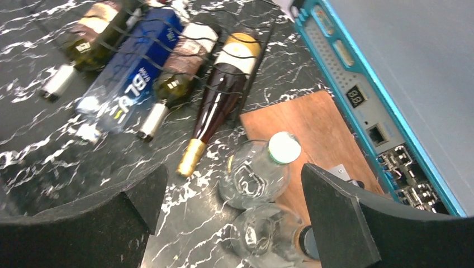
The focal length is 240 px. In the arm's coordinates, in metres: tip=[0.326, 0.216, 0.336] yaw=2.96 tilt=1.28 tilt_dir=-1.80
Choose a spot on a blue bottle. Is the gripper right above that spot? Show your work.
Blue bottle: pixel (119, 89)
Going straight down, the gripper lands at: (206, 214)
Offset right in the image: about -0.159 m
Offset up in the image: about 0.192 m
Image right, in the arm's axes = (cos(yaw), sin(yaw)) = (cos(2.96), sin(2.96)) = (-0.984, 0.181)
Image up, in the arm's axes = (-sin(yaw), cos(yaw)) = (-0.181, -0.984)
Move = offset right * image right + offset up * image up = -0.159 * (-0.984, 0.181) + 0.192 * (-0.181, -0.984) = (0.122, -0.218) m
Goal = tip + move = (0.326, 0.216) + (0.122, -0.218) = (0.448, -0.002) m
Length of the move = sqrt(0.122^2 + (-0.218)^2) = 0.250 m
Lined up (within 0.02 m)? 0.250 >= 0.02, so no
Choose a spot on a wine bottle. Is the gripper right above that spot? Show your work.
Wine bottle: pixel (236, 61)
Going straight down, the gripper lands at: (206, 214)
Offset right in the image: about 0.039 m
Offset up in the image: about 0.273 m
Image right, in the arm's axes = (cos(yaw), sin(yaw)) = (cos(2.96), sin(2.96)) = (-0.984, 0.181)
Image up, in the arm's axes = (-sin(yaw), cos(yaw)) = (-0.181, -0.984)
Move = offset right * image right + offset up * image up = 0.039 * (-0.984, 0.181) + 0.273 * (-0.181, -0.984) = (-0.088, -0.262) m
Goal = tip + move = (0.326, 0.216) + (-0.088, -0.262) = (0.238, -0.046) m
Length of the move = sqrt((-0.088)^2 + (-0.262)^2) = 0.276 m
Lined up (within 0.02 m)? 0.276 >= 0.02, so no
